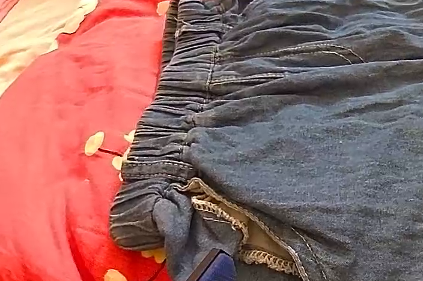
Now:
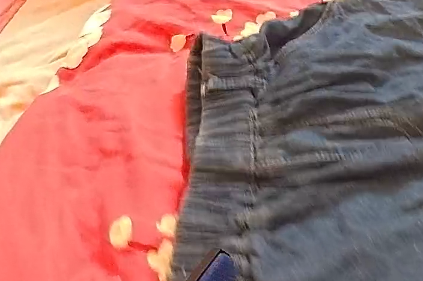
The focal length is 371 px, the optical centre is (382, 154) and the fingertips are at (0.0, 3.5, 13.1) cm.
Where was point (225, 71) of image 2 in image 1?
[197, 19]
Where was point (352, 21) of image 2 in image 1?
out of view
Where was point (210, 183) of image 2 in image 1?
[171, 97]
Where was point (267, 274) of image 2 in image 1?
[202, 154]
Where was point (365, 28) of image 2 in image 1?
out of view
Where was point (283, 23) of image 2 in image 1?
out of view
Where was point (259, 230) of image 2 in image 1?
[203, 126]
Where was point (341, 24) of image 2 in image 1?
out of view
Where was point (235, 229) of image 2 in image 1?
[185, 126]
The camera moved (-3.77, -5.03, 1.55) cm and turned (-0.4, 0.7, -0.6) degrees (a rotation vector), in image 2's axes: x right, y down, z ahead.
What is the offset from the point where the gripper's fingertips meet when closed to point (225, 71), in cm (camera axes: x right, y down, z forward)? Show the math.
Same point in image 1: (197, 19)
Lens distortion: too large to triangulate
Depth ≈ 22.1 cm
Right of the camera ≈ -10.2 cm
Down from the camera ≈ -5.4 cm
From the fingertips = (right, down, depth) − fingertips = (-10.2, -5.4, 22.1) − (0.0, 3.5, 13.1) = (-10.2, -8.9, 9.0) cm
Would closing now pinch that exact spot? no
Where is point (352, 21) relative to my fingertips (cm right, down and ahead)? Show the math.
Same point in image 1: out of view, so can't triangulate
Depth ≈ 27.2 cm
Right of the camera ≈ -2.3 cm
Down from the camera ≈ -10.3 cm
From the fingertips = (right, down, depth) − fingertips = (-2.3, -10.3, 27.2) − (0.0, 3.5, 13.1) = (-2.3, -13.8, 14.1) cm
Would closing now pinch that exact spot? no
